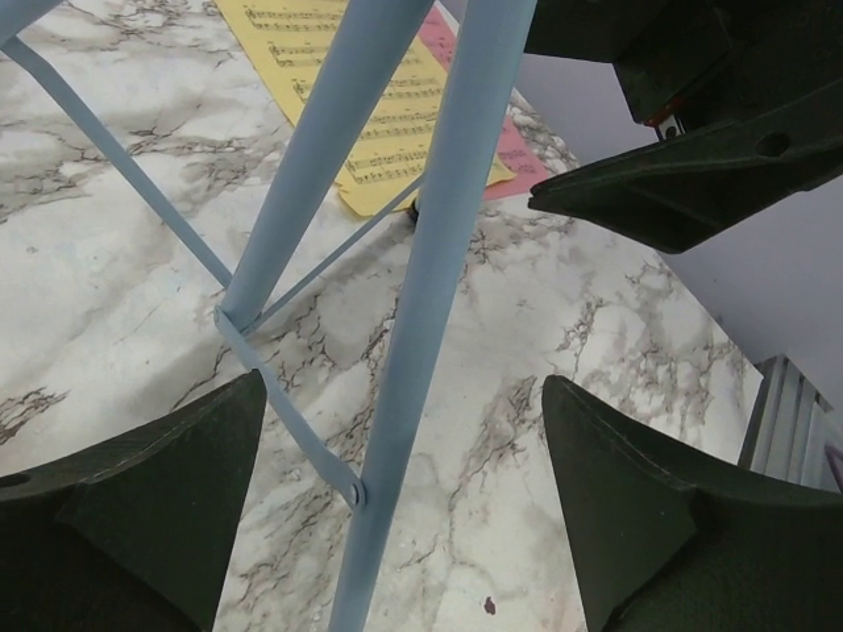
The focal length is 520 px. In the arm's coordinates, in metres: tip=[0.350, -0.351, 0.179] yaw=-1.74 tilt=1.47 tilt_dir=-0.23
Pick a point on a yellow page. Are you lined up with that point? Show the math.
Yellow page: at (285, 36)
Going straight down, the gripper lands at: (402, 387)
Error right in the image: about -0.053 m
Error up in the image: about 0.383 m
Image right, in the arm's axes = (cos(yaw), sin(yaw)) = (cos(-1.74), sin(-1.74)) = (-0.168, -0.986)
Image up, in the arm's axes = (-sin(yaw), cos(yaw)) = (0.986, -0.168)
Move = error right * image right + error up * image up = -0.053 * (-0.168, -0.986) + 0.383 * (0.986, -0.168) = (0.387, -0.012) m
New position = tip + move = (0.350, -0.351) + (0.387, -0.012) = (0.737, -0.363) m
Length of the move = sqrt(0.387^2 + (-0.012)^2) = 0.387 m
Lined up (within 0.02 m)? 0.387 >= 0.02, so no
